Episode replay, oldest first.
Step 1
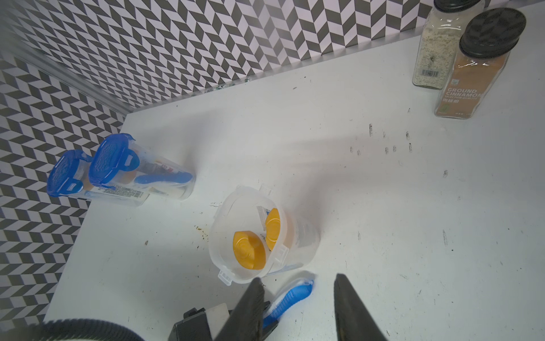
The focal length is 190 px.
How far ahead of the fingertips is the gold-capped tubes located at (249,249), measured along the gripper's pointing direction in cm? approx. 6.7 cm
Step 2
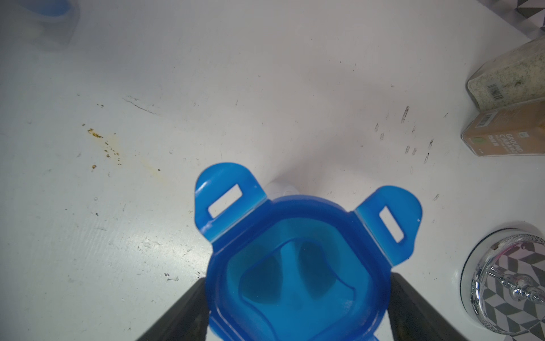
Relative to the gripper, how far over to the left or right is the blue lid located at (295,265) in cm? right by 0.3 cm
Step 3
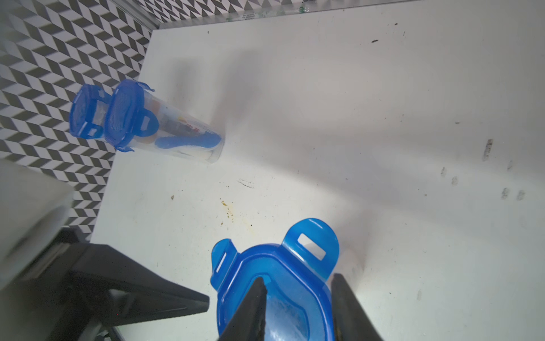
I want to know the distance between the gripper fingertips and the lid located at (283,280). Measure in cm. approx. 1.9 cm
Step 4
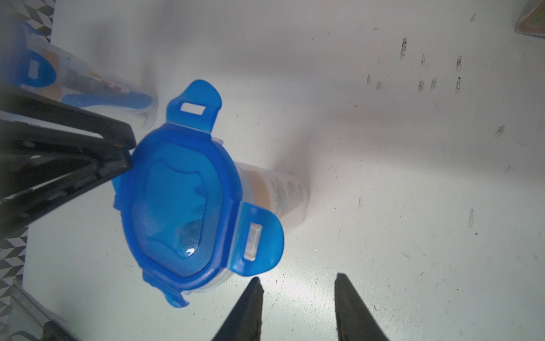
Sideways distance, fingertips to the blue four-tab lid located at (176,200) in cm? left by 6.4 cm
